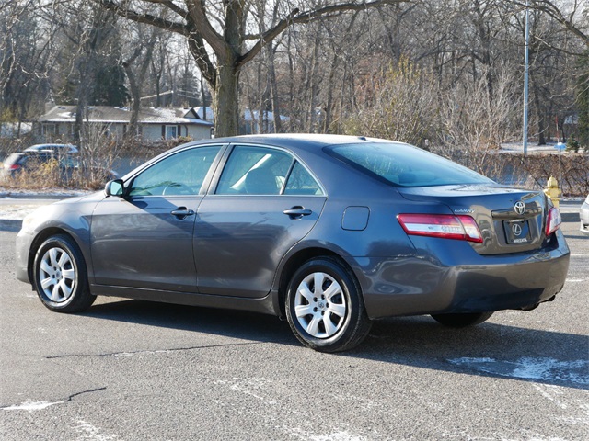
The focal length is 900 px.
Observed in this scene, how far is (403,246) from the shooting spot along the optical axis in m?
5.96

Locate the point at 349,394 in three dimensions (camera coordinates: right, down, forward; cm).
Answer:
(32, 101, 523)

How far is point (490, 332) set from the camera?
7055 millimetres

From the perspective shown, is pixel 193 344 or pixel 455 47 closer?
pixel 193 344

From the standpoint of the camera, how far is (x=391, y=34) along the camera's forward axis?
49.7m

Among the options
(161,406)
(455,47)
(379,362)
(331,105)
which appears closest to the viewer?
(161,406)

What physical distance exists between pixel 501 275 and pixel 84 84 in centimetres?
5881

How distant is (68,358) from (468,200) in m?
2.90

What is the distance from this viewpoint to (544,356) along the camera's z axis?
6.19 meters

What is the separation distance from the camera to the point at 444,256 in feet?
19.2

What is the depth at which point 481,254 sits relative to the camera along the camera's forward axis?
594 centimetres

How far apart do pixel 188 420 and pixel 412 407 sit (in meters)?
1.24

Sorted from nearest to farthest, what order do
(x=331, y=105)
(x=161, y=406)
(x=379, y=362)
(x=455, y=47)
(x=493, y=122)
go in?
(x=161, y=406) < (x=379, y=362) < (x=493, y=122) < (x=331, y=105) < (x=455, y=47)

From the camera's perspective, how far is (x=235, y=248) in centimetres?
667

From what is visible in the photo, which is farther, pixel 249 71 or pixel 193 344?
pixel 249 71

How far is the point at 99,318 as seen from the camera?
7613mm

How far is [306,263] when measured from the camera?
6352 mm

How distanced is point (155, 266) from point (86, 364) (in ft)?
4.47

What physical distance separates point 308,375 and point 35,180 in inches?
950

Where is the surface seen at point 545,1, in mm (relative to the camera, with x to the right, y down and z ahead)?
(7056, -6175, 25281)

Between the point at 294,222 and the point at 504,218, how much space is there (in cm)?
146

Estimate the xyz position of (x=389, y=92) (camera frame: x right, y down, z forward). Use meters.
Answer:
(2.58, -3.47, 24.30)

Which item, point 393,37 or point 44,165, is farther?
point 393,37
